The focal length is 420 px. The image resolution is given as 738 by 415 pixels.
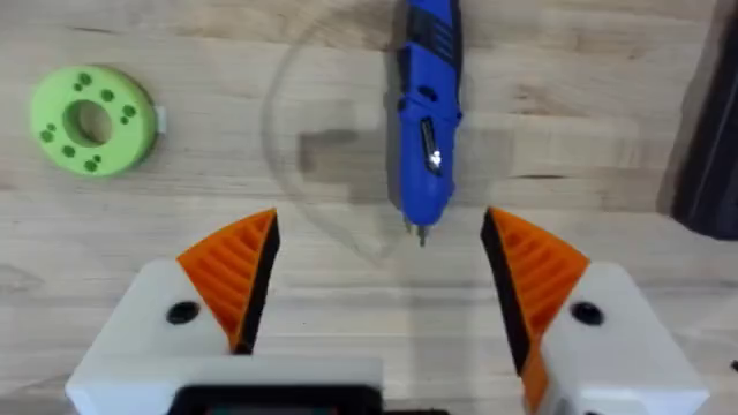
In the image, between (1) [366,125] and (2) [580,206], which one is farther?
(2) [580,206]

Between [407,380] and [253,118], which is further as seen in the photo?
[407,380]

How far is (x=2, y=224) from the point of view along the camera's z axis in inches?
14.65

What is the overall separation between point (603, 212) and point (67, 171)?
0.502 meters

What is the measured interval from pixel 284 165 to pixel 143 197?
0.129 m

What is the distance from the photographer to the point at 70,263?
388 mm

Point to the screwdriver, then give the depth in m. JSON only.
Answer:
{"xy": [427, 110], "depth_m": 0.338}

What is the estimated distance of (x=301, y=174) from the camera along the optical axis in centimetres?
38.4

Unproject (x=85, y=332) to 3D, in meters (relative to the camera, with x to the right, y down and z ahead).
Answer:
(-0.281, 0.128, 0.411)

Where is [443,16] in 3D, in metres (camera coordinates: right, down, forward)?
(0.053, -0.142, 0.323)

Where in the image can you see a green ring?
(89, 121)

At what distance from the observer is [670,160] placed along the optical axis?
1.364 ft

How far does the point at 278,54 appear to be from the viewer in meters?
0.353

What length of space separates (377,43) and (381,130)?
0.074 m

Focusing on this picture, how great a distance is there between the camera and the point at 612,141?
0.404m

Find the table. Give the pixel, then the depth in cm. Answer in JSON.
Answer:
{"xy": [600, 104], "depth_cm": 39.2}

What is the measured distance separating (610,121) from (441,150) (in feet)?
0.586

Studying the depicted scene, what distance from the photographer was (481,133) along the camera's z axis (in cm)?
38.9

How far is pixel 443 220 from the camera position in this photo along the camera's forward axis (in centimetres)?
41.1
